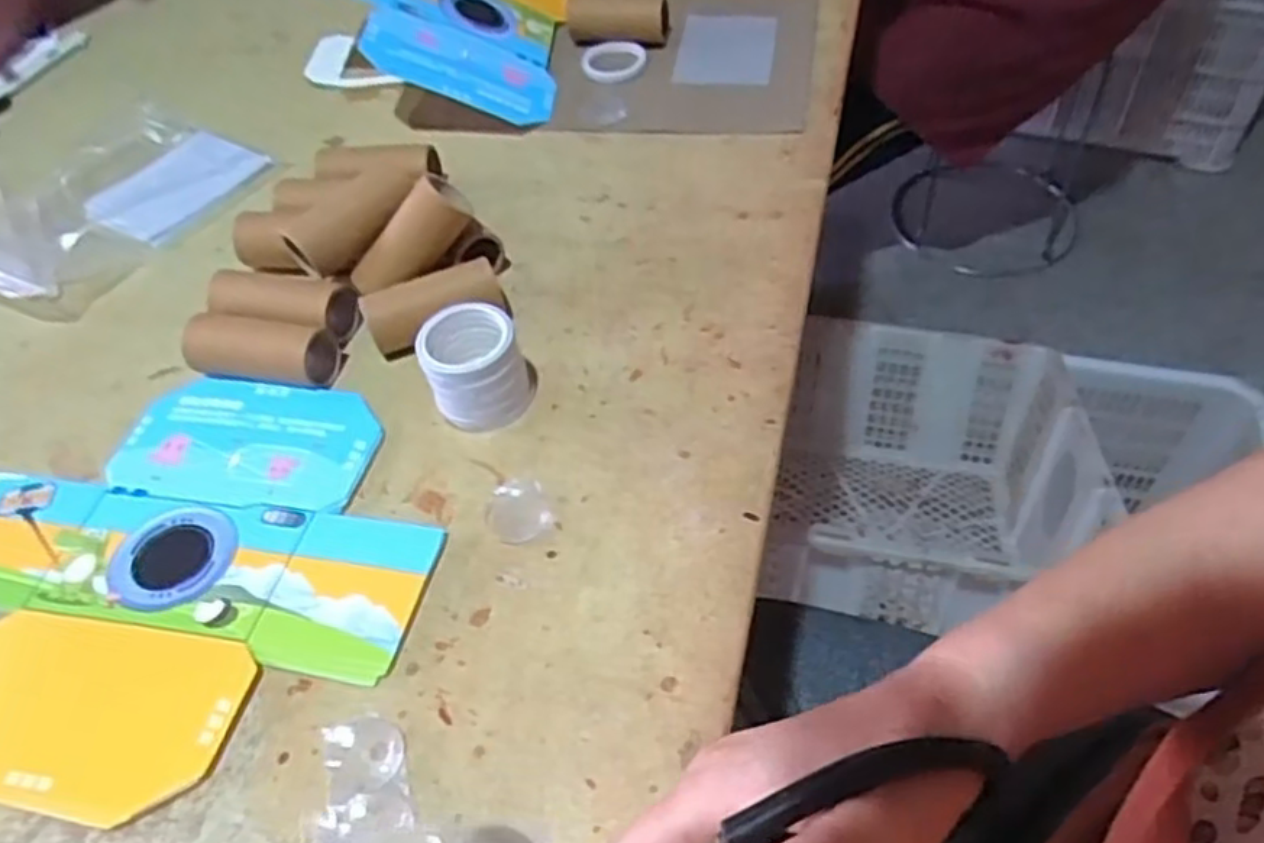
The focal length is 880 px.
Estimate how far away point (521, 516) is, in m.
0.408
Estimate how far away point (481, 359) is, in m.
0.418
